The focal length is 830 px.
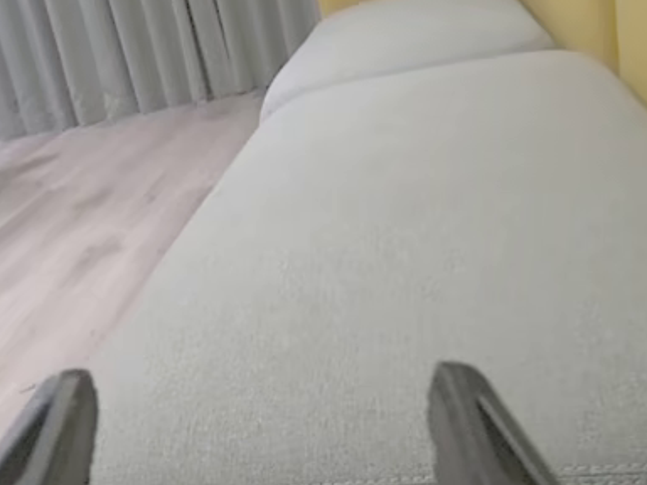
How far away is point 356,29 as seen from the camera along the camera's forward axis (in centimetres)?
203.0

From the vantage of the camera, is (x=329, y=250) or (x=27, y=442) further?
(x=329, y=250)

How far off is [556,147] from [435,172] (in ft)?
0.424

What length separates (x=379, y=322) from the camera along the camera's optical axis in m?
0.574

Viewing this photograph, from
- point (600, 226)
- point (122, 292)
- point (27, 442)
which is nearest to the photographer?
point (27, 442)

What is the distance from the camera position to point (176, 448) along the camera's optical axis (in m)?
0.506

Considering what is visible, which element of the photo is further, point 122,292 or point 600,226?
point 122,292

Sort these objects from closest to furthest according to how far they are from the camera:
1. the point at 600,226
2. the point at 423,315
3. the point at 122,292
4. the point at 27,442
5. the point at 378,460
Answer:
the point at 27,442 → the point at 378,460 → the point at 423,315 → the point at 600,226 → the point at 122,292

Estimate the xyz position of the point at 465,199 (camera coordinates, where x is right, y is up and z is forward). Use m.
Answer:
(0.126, 0.037, 0.761)

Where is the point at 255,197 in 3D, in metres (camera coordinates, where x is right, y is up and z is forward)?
(-0.075, 0.048, 0.908)

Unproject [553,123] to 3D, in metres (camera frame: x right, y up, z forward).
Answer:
(0.251, 0.128, 0.955)

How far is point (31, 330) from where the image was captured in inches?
64.44

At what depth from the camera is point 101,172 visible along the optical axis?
2.820 metres

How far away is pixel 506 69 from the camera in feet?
4.197

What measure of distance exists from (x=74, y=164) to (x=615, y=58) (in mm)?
2117

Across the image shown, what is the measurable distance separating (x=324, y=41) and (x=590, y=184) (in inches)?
54.30

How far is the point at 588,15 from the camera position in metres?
1.486

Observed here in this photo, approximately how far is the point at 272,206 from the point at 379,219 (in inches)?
6.07

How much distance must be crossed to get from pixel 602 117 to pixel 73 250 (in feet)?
4.820

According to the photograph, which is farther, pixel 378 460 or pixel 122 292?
pixel 122 292

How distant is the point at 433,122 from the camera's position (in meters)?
1.042

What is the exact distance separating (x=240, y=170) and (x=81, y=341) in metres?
0.643

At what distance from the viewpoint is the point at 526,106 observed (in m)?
1.044
